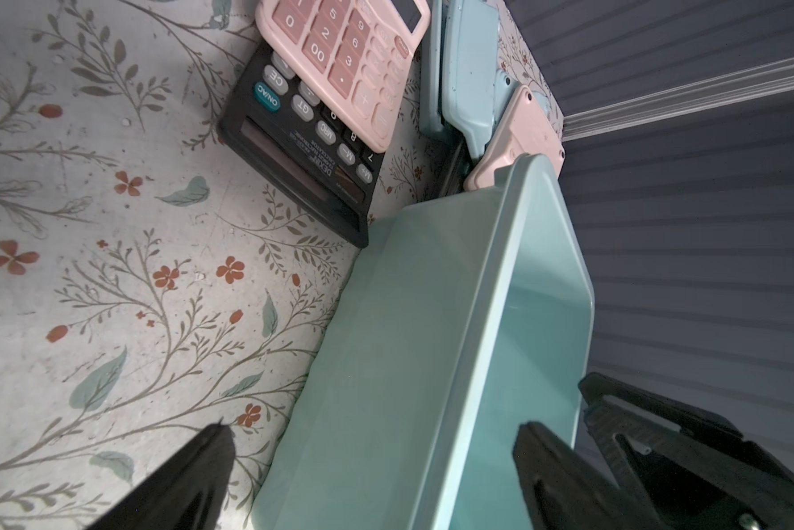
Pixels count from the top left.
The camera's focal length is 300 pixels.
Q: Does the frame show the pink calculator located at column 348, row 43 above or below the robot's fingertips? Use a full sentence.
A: In the frame, the pink calculator located at column 348, row 43 is above the robot's fingertips.
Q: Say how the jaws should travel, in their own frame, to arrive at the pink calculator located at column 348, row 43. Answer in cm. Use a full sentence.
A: The fingertips will meet the pink calculator located at column 348, row 43 after a gripper-frame move of 1.5 centimetres to the left, 12.5 centimetres up and 19.5 centimetres forward.
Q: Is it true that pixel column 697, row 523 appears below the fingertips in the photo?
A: Yep.
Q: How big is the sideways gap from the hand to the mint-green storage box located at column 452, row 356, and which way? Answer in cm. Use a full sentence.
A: The horizontal offset in the image from the tool tip to the mint-green storage box located at column 452, row 356 is 3.8 centimetres to the right.
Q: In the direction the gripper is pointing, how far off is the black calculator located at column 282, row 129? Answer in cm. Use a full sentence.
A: Measured along the approach axis, the fingertips are short of the black calculator located at column 282, row 129 by 14.3 centimetres.
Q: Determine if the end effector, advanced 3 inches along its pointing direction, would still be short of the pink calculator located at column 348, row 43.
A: Yep
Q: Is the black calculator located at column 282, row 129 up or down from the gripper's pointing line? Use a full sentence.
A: To aim directly at the black calculator located at column 282, row 129, the end effector must shift, in its own frame, up.
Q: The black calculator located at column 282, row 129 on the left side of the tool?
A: Yep
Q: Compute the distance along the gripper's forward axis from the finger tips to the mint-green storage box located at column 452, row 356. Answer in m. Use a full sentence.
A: Only counting the approach direction, the mint-green storage box located at column 452, row 356 is forward of the fingertip plane by 0.044 metres.
